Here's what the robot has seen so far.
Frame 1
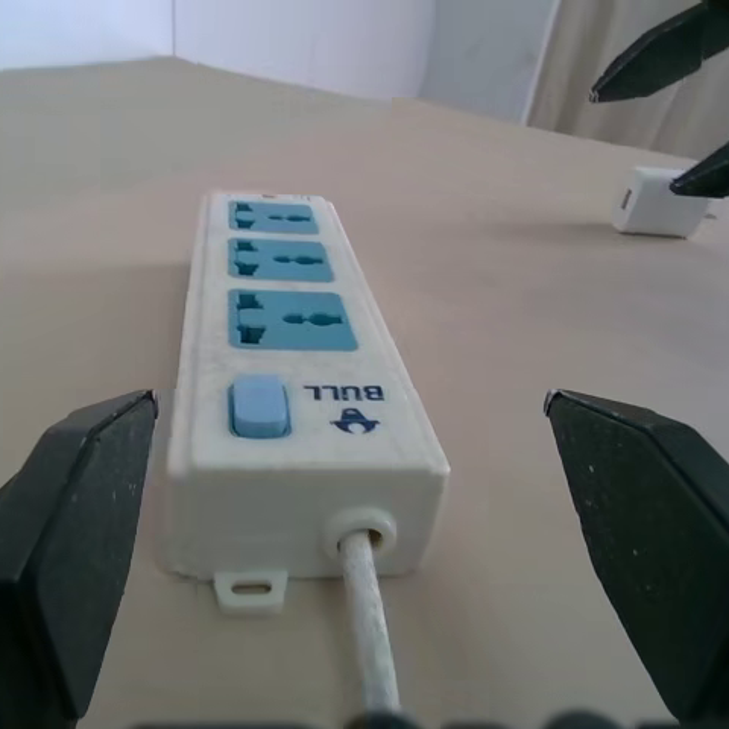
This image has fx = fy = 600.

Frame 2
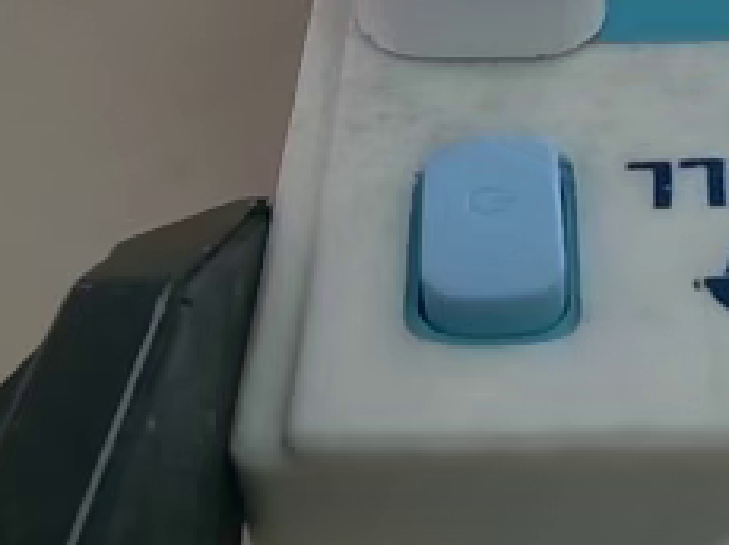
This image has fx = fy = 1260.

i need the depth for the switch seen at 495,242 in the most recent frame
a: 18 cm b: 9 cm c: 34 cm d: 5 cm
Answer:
b: 9 cm
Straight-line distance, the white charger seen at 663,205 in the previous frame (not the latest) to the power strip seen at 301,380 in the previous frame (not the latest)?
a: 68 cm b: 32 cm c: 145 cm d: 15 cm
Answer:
b: 32 cm
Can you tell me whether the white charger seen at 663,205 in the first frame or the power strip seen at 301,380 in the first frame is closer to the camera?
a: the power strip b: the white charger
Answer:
a: the power strip
